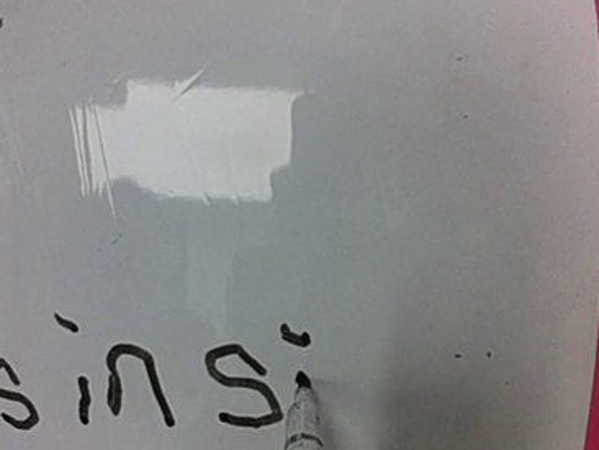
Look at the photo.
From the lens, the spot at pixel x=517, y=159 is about 13.1cm away.
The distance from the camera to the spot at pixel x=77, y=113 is 13.5cm.
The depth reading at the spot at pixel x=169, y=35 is 13.0cm.
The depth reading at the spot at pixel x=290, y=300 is 14.1cm.
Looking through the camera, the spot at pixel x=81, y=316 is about 14.5cm away.
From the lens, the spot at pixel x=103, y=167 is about 13.7cm away.
